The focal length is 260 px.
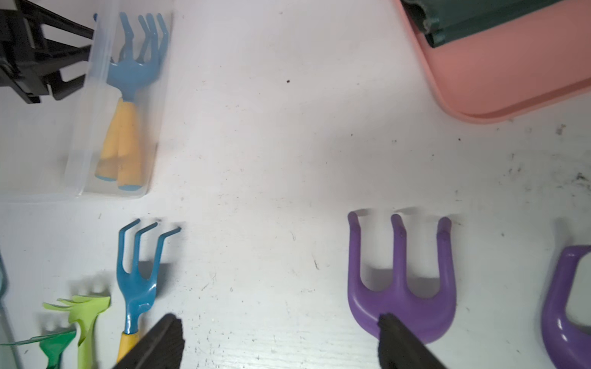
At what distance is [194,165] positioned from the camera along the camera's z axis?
29.0 centimetres

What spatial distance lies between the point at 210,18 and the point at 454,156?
1.033 ft

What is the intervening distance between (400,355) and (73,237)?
1.379ft

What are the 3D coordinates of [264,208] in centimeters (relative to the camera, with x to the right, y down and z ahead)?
(-3.2, 2.3, 25.8)

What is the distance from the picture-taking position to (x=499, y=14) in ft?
0.698

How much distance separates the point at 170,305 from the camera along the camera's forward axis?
0.885 ft

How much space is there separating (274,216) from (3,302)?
0.451m

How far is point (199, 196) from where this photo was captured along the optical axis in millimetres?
281

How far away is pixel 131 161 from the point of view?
26.9cm

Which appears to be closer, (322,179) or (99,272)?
(322,179)

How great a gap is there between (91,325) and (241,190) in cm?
24.4

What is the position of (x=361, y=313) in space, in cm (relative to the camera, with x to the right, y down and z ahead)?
(4.8, 9.0, 19.7)

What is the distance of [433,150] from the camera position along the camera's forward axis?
0.740 ft

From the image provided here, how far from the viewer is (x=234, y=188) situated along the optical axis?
0.889 feet

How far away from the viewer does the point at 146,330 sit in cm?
27.5

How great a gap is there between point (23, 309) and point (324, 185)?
458mm

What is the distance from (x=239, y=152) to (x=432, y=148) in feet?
0.601

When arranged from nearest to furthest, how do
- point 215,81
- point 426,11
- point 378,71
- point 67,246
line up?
point 426,11
point 378,71
point 215,81
point 67,246

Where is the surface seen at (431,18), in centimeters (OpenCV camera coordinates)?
(10.7, -12.3, 21.1)

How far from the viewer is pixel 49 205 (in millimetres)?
355

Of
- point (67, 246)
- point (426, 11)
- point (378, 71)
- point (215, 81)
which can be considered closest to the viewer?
point (426, 11)

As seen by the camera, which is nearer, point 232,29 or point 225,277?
point 225,277

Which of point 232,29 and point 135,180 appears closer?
point 135,180
